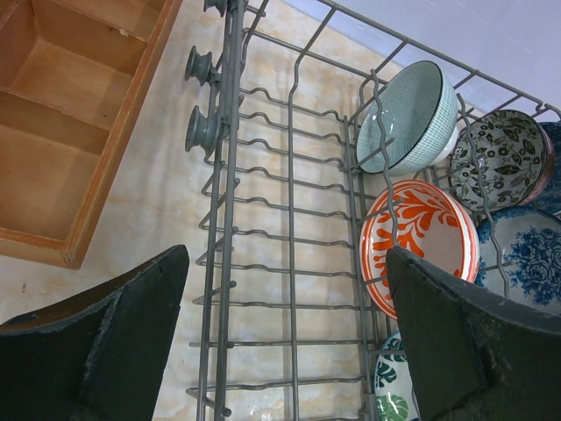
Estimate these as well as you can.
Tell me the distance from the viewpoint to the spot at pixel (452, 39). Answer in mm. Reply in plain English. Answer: 472 mm from the camera.
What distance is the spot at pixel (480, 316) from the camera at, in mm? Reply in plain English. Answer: That's 76 mm.
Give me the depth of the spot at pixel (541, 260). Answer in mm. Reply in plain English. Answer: 351 mm from the camera.
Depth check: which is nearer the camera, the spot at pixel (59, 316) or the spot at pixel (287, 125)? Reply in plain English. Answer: I'd say the spot at pixel (59, 316).
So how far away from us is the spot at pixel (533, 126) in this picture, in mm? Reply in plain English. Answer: It's about 367 mm away.
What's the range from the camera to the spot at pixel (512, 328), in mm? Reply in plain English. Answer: The camera is 65 mm from the spot at pixel (512, 328).
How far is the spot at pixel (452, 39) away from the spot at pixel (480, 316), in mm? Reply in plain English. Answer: 512 mm or so.
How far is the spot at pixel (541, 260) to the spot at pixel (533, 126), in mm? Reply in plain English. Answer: approx 144 mm
